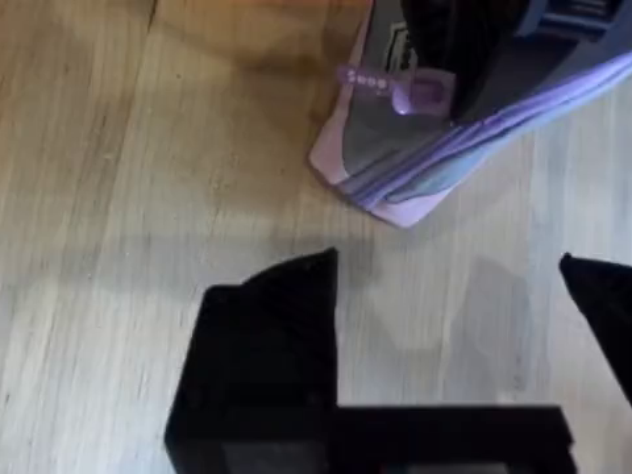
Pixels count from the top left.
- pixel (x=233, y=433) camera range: 11.0 centimetres
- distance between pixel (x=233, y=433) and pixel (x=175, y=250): 15.1 centimetres
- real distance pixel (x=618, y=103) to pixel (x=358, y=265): 20.2 centimetres
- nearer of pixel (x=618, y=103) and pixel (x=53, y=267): Pixel (x=53, y=267)
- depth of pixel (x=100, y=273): 24.0 centimetres
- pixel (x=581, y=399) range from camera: 27.0 centimetres
